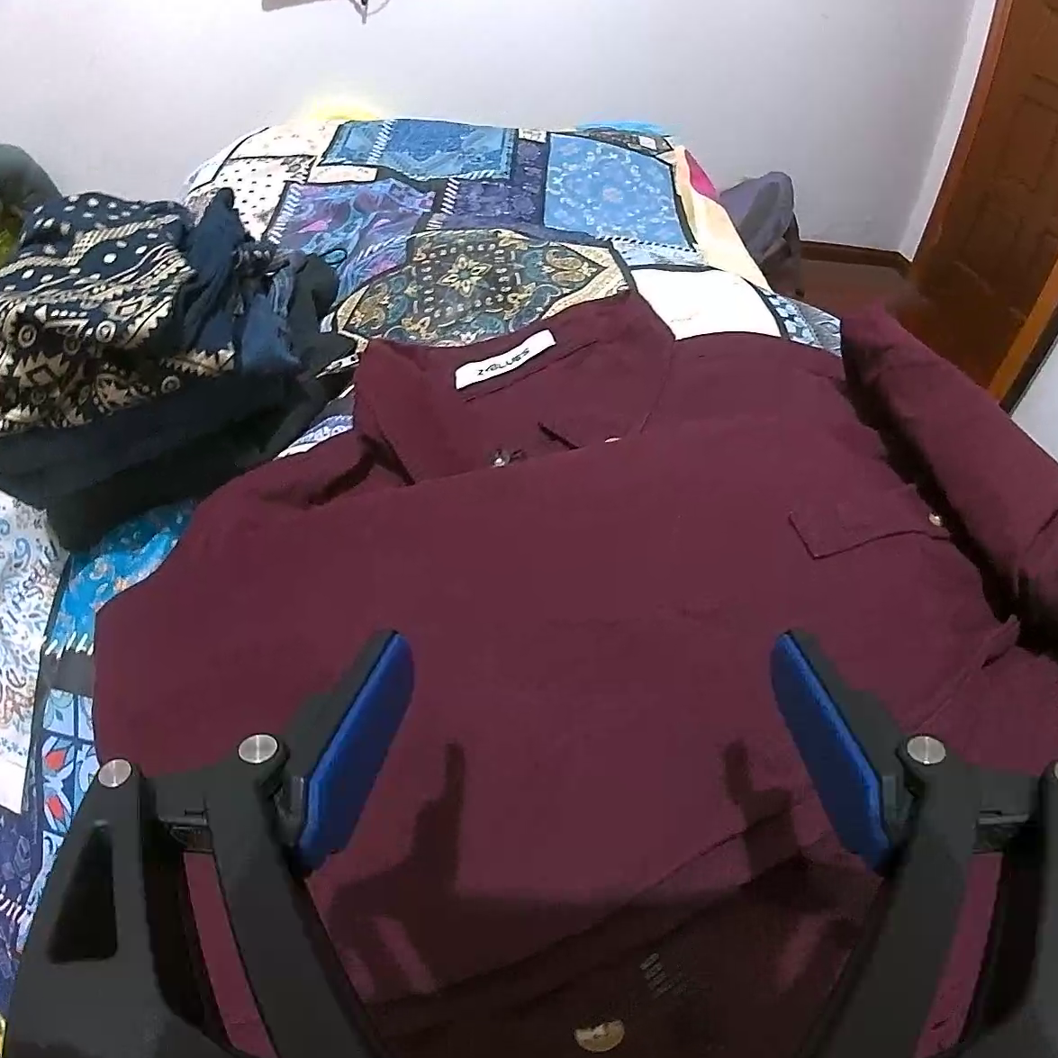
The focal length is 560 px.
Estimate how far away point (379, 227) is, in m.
0.449
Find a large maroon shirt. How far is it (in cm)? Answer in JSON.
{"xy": [592, 832], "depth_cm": 14.7}
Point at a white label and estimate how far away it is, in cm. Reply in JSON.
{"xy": [543, 340], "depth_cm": 32.4}
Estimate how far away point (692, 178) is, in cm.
76.3
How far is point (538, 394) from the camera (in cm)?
30.1
